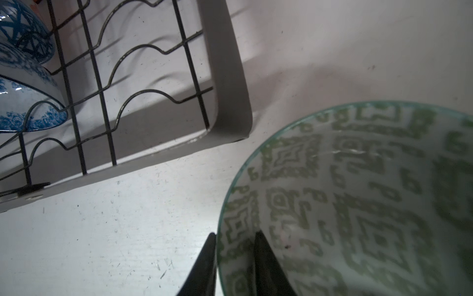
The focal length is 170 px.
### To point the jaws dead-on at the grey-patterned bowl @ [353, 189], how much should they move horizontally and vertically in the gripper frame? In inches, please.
Go 2.8 in to the right and 0.8 in up.

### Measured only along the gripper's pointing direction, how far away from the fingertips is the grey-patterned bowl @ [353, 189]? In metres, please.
0.015 m in the pointing direction.

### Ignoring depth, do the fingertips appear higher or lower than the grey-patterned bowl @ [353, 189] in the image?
The fingertips are lower in the image.

